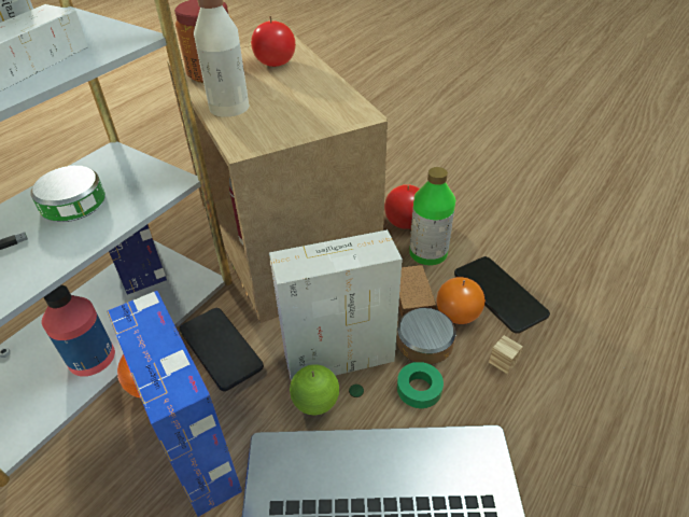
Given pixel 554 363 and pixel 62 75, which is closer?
pixel 62 75

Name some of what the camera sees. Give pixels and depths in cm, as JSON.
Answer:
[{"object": "phone", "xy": [221, 349], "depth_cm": 81.2}, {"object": "bottle", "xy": [221, 59], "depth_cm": 68.4}, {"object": "box", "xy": [338, 302], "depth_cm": 68.0}]

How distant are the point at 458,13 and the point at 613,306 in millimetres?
1288

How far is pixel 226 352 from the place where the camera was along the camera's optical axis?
2.648 feet

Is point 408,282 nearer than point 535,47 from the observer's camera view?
Yes

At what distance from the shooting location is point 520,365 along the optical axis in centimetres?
79.1

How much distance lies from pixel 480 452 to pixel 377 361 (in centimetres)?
18.7

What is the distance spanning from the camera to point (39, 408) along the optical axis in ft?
2.440

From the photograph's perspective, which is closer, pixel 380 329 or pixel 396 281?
pixel 396 281

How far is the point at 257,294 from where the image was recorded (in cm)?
81.5

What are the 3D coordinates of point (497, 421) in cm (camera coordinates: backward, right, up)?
(-72.7, 20.4, -21.7)

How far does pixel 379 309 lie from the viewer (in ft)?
2.331

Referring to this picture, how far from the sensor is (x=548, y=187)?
1.100m

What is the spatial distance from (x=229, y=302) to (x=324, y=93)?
0.362 metres

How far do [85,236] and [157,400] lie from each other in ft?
0.926

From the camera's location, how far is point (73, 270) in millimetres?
651

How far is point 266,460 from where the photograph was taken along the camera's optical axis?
2.234 ft

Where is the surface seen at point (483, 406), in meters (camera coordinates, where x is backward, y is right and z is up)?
(-0.744, 0.189, -0.201)
